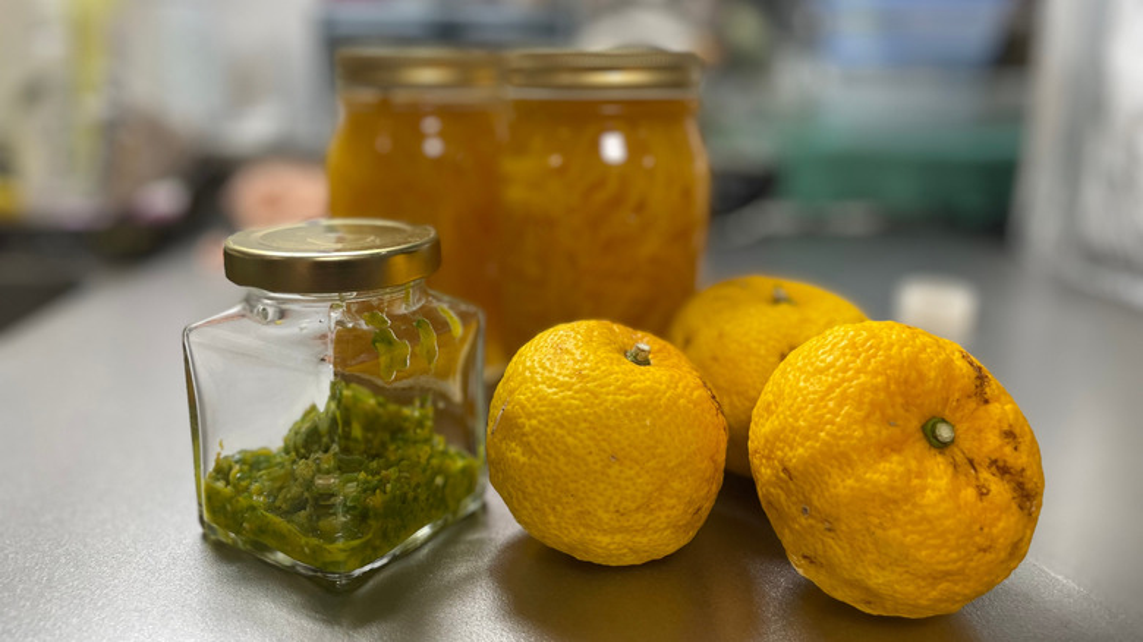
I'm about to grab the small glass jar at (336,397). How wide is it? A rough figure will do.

7 centimeters

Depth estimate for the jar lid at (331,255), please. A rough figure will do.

26 centimeters

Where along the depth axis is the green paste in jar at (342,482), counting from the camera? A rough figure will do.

27 centimeters

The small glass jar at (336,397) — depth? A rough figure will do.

27 centimeters

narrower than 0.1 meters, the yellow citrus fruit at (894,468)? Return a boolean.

true

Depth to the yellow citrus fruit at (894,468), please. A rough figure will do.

25 centimeters

